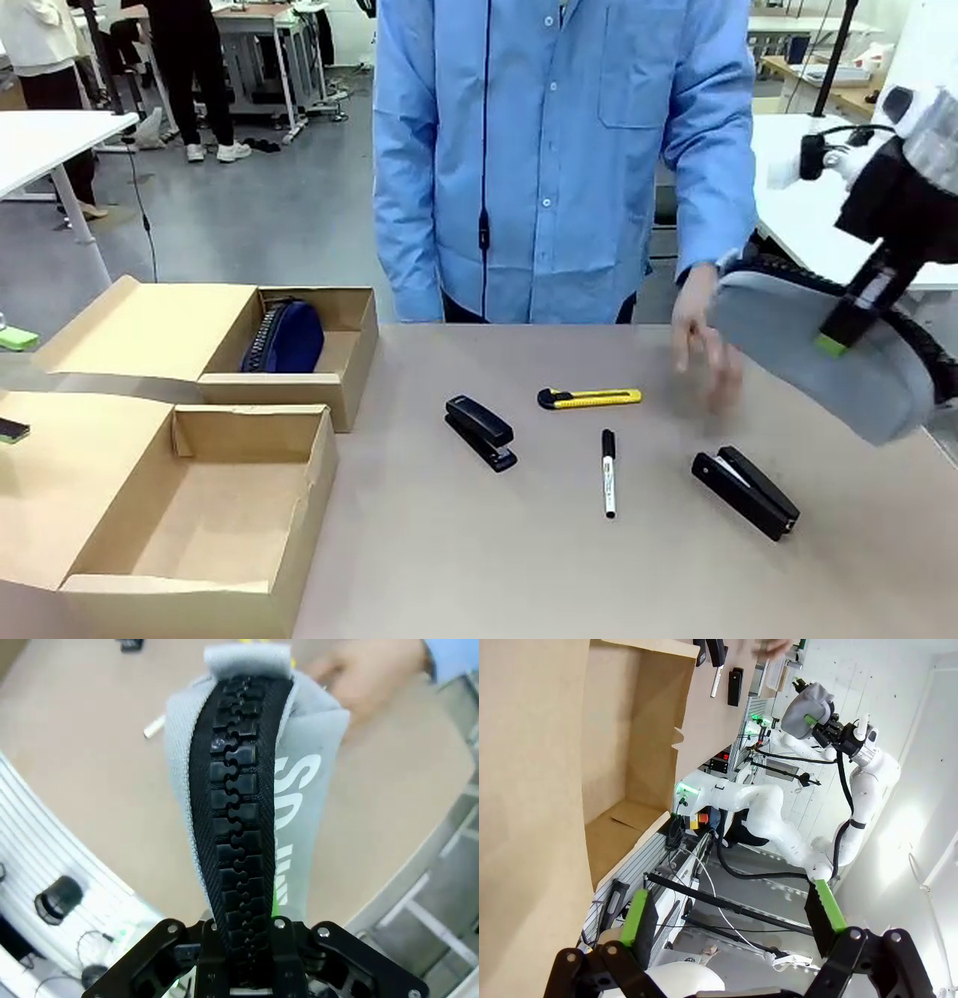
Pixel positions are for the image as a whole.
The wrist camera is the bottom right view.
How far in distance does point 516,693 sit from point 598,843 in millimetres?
236

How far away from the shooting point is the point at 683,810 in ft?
3.427

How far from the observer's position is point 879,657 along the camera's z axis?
2523 mm

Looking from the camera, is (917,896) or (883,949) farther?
(917,896)

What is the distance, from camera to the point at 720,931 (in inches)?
122.16

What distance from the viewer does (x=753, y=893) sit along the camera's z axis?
3.800m

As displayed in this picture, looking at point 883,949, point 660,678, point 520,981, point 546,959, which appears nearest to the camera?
point 883,949

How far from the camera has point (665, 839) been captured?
1100mm

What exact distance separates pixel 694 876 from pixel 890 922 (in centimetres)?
222.5

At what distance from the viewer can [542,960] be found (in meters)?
0.154

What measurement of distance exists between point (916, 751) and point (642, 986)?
373.5 centimetres

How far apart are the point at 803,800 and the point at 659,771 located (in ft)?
12.090

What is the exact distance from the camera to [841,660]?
106.97 inches

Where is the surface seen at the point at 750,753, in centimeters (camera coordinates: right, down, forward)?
(30.5, -65.8, 253.0)

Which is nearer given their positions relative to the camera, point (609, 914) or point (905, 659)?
point (609, 914)

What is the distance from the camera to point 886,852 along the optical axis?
9.487 feet

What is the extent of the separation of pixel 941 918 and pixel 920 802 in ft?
4.406

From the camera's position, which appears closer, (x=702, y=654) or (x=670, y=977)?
(x=670, y=977)

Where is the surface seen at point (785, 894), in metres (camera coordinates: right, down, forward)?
(0.983, 1.066, 3.853)

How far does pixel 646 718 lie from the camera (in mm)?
341

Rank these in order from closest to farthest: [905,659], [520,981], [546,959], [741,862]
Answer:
[520,981] → [546,959] → [905,659] → [741,862]

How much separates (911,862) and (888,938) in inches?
109.18

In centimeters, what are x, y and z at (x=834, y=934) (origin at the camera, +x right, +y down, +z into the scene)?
(4.8, 4.6, 9.9)
